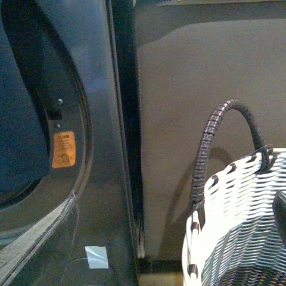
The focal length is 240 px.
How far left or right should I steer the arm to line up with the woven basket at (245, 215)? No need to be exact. Looks like 0.13 m right.
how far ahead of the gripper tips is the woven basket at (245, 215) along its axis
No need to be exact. It's 0.18 m.
